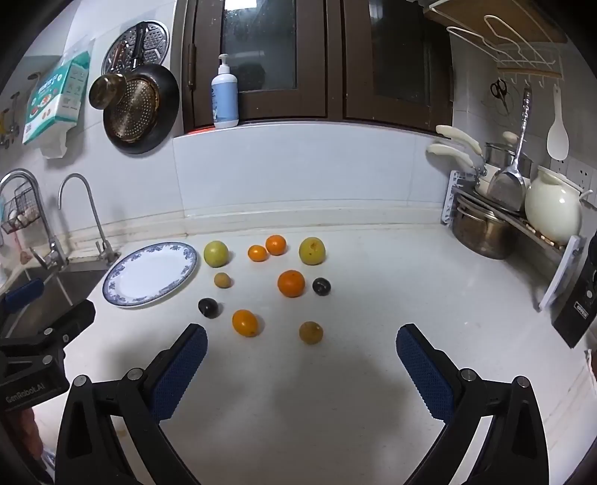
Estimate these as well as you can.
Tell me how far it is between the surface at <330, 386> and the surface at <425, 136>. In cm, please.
59.1 centimeters
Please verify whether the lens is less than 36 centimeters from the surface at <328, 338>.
yes
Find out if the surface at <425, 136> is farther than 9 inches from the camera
yes
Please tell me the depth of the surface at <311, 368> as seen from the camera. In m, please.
0.241 meters
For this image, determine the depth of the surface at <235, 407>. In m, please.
0.195 meters
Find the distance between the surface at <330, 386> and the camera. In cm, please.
22.0 centimeters
